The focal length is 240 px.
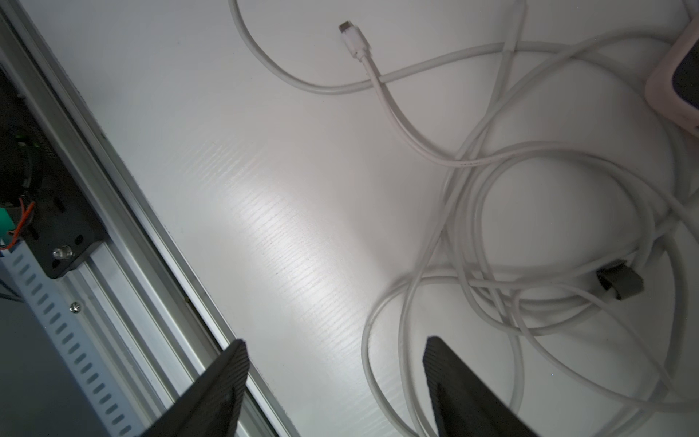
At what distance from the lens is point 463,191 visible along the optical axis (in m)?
0.173

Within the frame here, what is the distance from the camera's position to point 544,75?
161mm

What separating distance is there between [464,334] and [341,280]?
0.097 m

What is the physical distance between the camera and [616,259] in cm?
15.9

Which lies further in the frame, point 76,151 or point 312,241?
point 76,151

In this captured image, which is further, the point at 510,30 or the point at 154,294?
the point at 154,294

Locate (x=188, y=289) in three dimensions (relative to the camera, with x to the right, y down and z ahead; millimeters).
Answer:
(-132, 62, 217)

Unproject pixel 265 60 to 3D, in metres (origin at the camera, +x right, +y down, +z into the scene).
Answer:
(-0.056, -0.110, 0.189)

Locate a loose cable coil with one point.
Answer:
(492, 246)

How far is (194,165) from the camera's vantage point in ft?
0.676

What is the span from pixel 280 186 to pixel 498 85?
0.554 ft

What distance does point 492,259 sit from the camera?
6.83 inches

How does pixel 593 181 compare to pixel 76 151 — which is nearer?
pixel 593 181

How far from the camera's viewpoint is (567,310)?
0.168 m

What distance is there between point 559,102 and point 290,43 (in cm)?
19.1

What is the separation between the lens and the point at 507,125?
16.7 centimetres

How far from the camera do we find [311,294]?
197 mm

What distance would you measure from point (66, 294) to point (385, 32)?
1.163 feet
